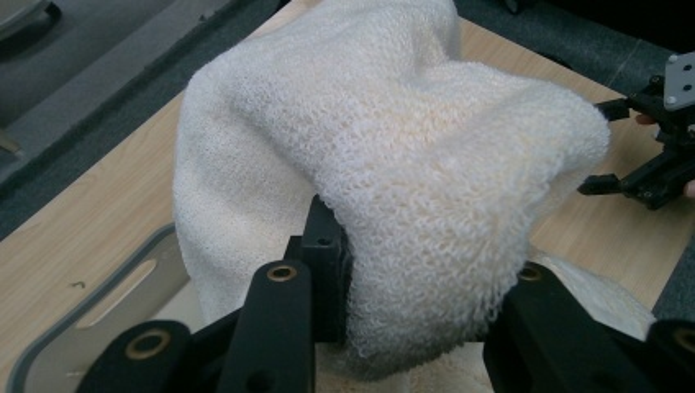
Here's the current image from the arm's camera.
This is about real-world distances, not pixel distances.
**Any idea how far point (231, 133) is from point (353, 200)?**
7.1 centimeters

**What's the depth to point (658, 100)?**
33.7 centimeters

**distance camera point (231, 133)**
13.2 centimeters

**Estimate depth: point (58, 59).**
134.9 centimeters

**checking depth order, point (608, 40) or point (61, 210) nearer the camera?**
point (61, 210)

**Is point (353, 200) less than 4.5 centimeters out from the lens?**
no

